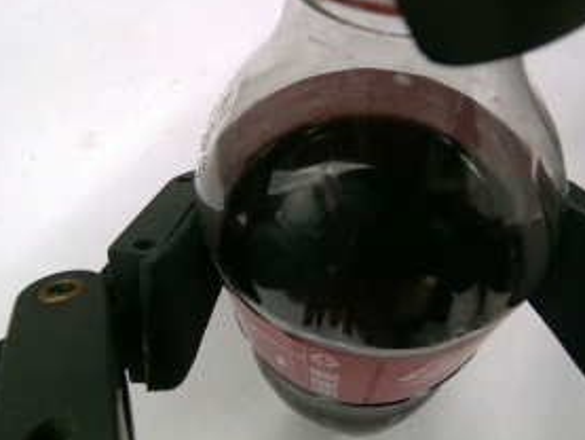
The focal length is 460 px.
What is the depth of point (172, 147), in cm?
24.4
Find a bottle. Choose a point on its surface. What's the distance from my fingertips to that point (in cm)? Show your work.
Where the fingertips would meet: at (374, 203), depth: about 11.2 cm
Bottle: at (381, 182), depth: about 6.7 cm
Ahead = object depth - fingertip depth = 6.7 - 11.2 = -4.5 cm
Right of the fingertips: about -0.3 cm
Down from the fingertips: about -0.4 cm
Distance = sqrt(ahead^2 + right^2 + down^2) = sqrt((-4.5)^2 + (-0.3)^2 + (-0.4)^2) = 4.5 cm
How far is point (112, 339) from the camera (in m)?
0.062
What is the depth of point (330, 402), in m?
0.100
